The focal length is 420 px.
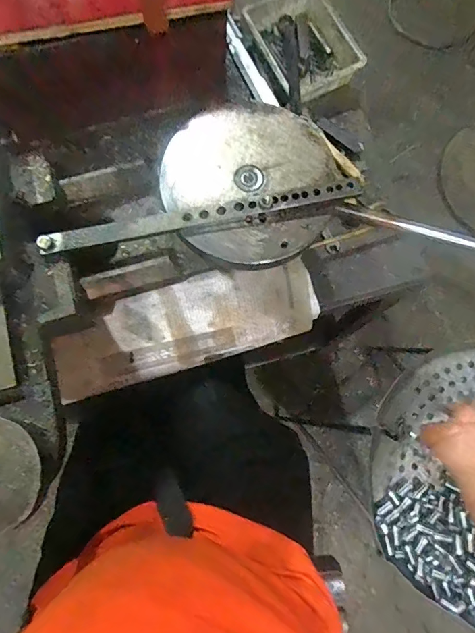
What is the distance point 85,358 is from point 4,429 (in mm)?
181

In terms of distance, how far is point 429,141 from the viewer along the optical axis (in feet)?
4.770

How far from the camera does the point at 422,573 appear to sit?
56.9cm

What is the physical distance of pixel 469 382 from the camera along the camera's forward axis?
2.115 feet

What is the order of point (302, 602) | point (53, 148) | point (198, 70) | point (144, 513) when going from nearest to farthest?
point (302, 602) → point (144, 513) → point (198, 70) → point (53, 148)

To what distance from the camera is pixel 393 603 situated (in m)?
1.156

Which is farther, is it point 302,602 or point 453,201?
point 453,201

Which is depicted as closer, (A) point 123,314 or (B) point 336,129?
(A) point 123,314

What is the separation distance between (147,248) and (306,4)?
492 millimetres

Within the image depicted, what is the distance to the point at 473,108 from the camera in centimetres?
144.5

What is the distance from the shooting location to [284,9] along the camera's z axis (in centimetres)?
65.1

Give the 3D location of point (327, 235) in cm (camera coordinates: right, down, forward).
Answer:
(12.3, -11.1, 57.2)

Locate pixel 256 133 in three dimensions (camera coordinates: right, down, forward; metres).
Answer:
(0.021, -0.203, 0.465)

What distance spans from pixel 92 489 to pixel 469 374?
59.1 cm

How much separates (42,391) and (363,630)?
4.145ft

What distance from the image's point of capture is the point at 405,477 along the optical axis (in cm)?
60.7

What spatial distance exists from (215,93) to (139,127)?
0.129 m

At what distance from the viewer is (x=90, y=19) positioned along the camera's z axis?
0.451m

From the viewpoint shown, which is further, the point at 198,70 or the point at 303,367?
the point at 303,367

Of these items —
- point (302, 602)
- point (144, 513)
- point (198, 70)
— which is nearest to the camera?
point (302, 602)

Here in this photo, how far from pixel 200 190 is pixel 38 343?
0.748ft

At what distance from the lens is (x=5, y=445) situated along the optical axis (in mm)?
361

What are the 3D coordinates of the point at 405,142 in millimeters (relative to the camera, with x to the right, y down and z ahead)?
(599, -620, 1483)
